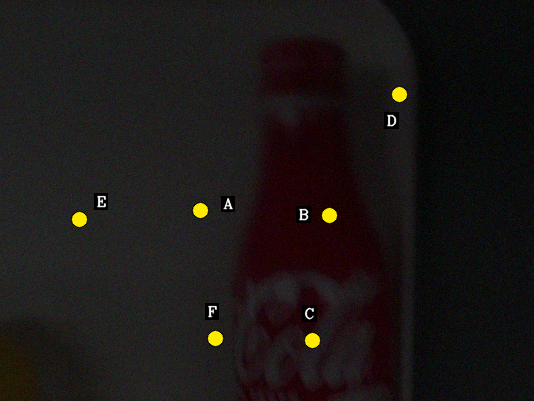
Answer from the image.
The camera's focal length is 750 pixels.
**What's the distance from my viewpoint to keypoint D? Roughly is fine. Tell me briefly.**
The depth is 27 centimetres.

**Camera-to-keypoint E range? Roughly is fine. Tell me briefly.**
29 centimetres or so.

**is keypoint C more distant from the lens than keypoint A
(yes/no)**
no

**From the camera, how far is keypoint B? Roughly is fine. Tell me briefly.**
Its depth is about 23 centimetres.

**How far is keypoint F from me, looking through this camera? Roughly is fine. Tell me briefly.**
Estimated at 28 centimetres.

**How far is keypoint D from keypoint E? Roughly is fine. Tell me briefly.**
Around 13 centimetres, point to point.

